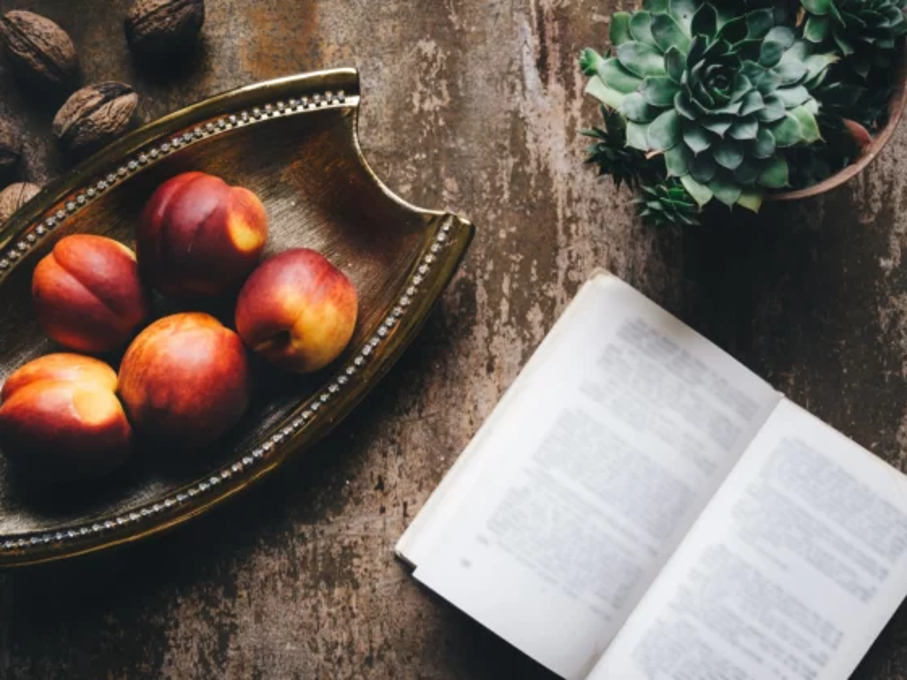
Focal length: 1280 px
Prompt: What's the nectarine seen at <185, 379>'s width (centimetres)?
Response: That'd be about 6.0 cm.

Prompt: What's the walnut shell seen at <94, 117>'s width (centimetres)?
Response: That'd be about 2.9 cm.

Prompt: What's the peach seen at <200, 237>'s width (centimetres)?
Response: That'd be about 6.2 cm.

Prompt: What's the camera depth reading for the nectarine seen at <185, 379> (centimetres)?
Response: I'd estimate 57.6 cm.

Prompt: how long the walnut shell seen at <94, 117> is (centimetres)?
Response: around 4.4 cm

